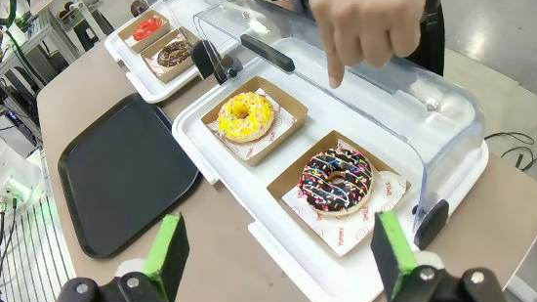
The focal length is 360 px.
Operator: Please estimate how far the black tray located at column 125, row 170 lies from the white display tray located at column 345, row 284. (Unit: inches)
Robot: approximately 18.6 inches
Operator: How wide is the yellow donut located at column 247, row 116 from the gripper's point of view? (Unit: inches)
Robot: approximately 3.4 inches
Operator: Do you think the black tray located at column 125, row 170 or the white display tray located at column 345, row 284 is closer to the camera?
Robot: the white display tray
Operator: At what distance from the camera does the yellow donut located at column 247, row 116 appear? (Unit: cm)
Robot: approximately 56.9 centimetres
